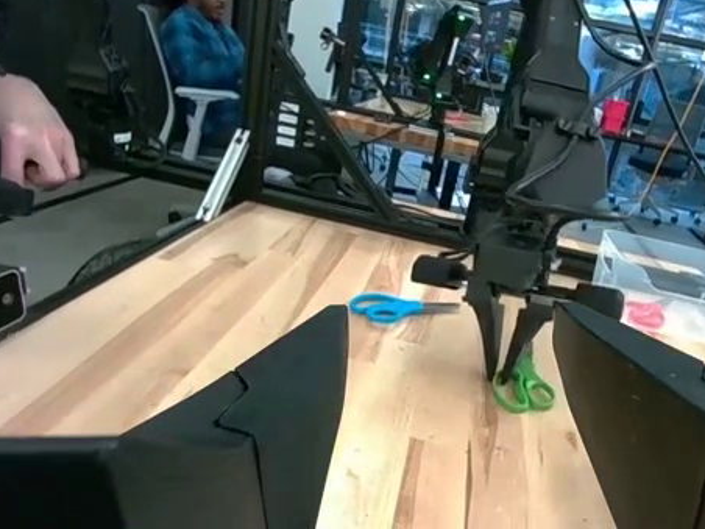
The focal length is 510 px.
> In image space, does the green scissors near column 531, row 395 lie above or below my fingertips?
below
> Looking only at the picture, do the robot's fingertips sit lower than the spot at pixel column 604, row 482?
no
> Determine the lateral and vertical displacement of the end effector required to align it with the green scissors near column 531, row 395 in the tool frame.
right by 0.090 m, down by 0.227 m
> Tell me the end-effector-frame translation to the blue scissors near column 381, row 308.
left by 0.048 m, down by 0.196 m, forward by 0.383 m
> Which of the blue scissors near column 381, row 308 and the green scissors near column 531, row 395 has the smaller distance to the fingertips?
the green scissors
